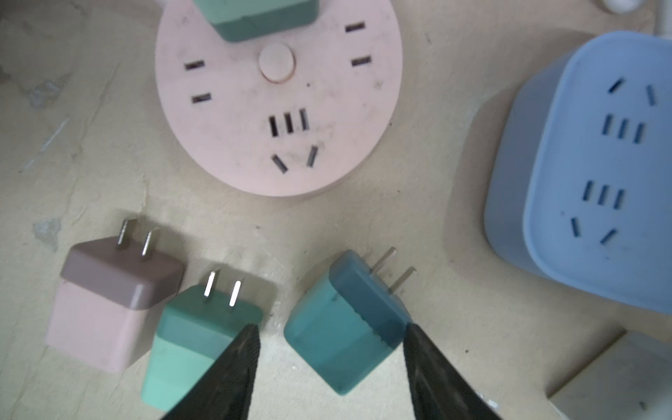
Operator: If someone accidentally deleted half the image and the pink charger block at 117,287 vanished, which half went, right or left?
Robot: Left.
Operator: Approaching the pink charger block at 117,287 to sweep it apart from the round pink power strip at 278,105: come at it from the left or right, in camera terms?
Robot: Right.
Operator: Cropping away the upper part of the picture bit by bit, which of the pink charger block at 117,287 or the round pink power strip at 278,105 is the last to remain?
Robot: The pink charger block.
